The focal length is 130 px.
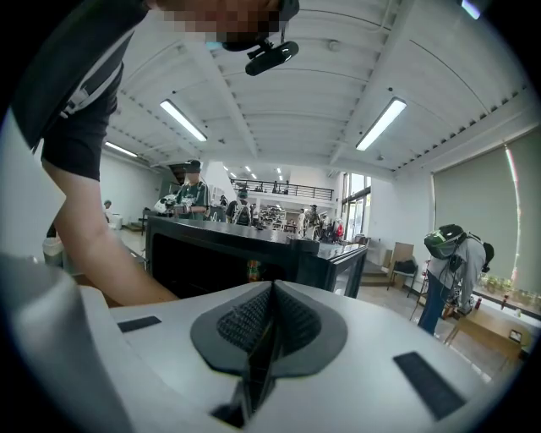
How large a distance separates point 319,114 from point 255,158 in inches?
77.46

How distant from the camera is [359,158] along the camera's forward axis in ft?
10.015

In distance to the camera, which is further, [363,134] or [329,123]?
[329,123]

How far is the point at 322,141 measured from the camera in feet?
8.695

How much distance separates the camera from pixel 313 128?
2281 mm

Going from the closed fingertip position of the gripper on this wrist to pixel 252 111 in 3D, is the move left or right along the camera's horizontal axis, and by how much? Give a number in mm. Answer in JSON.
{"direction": "left", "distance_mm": 356}

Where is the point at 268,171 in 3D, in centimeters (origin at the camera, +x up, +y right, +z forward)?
(139.3, -11.7, 394.0)

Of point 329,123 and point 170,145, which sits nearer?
point 329,123

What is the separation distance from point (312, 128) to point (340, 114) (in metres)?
0.628

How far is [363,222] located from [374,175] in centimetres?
162.7

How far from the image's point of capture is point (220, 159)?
10.818 ft

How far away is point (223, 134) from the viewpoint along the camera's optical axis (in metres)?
2.515

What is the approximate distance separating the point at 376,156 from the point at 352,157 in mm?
713

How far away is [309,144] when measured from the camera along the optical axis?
2.814m

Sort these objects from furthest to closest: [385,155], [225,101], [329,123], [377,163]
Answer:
[377,163] > [385,155] > [329,123] > [225,101]

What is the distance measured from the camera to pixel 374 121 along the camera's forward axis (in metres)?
1.347

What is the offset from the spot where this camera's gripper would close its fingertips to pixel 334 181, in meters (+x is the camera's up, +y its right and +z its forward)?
(1.179, 2.094, 3.854)

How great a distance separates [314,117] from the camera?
6.521 feet

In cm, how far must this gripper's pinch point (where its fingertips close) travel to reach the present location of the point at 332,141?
314.0

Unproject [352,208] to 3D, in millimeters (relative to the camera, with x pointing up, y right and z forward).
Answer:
(232, 2859, 4126)

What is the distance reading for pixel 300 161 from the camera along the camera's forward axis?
3257mm

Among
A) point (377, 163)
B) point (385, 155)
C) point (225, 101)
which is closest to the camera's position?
point (225, 101)

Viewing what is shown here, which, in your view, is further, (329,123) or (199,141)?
(199,141)

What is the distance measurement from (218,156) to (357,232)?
16.821 feet

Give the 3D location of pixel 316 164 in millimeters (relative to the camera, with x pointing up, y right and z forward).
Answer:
(1361, 1200, 3208)

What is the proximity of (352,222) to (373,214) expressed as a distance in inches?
29.71
